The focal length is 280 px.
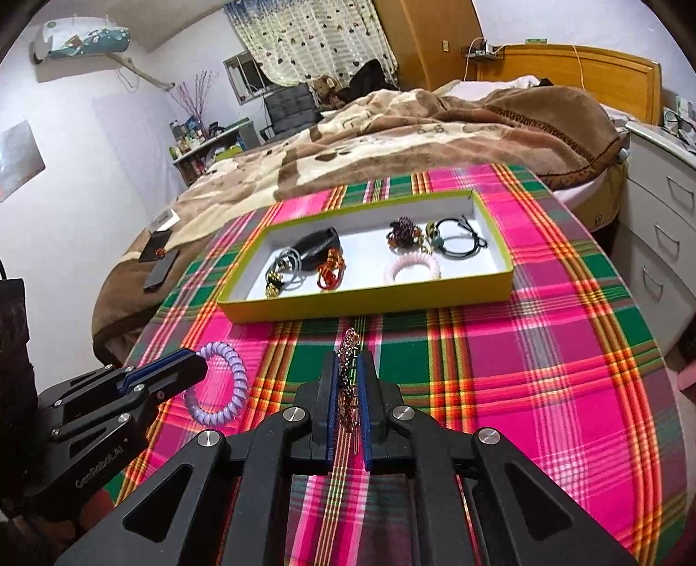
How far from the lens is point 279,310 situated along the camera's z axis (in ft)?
0.830

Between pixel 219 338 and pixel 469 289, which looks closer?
pixel 469 289

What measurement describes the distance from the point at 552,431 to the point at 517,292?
124mm

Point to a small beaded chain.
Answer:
[349, 353]

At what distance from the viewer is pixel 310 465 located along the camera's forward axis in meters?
0.061

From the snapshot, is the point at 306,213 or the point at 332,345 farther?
the point at 306,213

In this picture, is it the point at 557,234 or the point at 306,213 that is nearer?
the point at 557,234

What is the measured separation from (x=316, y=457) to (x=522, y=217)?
1.095ft

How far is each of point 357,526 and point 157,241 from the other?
94.1 cm

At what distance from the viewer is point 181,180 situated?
211.4cm

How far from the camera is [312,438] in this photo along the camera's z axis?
2.68 inches

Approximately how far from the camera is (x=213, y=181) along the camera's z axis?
1.063 metres

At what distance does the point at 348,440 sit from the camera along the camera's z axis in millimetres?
162

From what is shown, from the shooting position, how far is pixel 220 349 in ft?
0.507

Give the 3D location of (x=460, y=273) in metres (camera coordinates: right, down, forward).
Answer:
(0.105, -0.009, 0.244)

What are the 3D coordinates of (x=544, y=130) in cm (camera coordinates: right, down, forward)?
(58.3, -45.7, 57.3)

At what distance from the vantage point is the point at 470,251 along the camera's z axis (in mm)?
255

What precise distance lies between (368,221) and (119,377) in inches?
12.17
